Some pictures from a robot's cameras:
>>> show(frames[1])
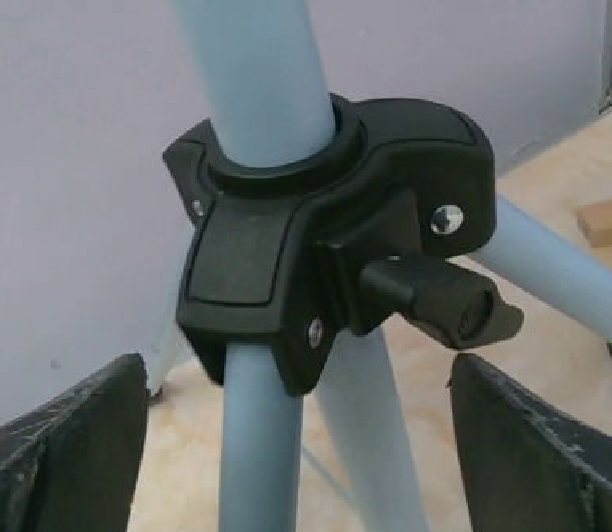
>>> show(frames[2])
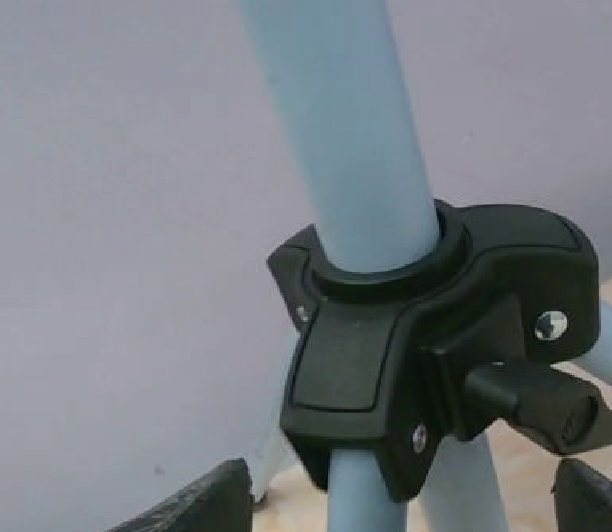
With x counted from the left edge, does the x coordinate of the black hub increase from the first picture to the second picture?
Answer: Yes.
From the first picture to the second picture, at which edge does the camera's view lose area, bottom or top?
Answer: Bottom.
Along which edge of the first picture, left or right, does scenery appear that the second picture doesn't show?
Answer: Right.
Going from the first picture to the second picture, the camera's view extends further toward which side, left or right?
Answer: Left.
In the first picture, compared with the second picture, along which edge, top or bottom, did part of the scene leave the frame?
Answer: Top.
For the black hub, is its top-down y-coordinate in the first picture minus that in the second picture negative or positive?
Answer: Negative.
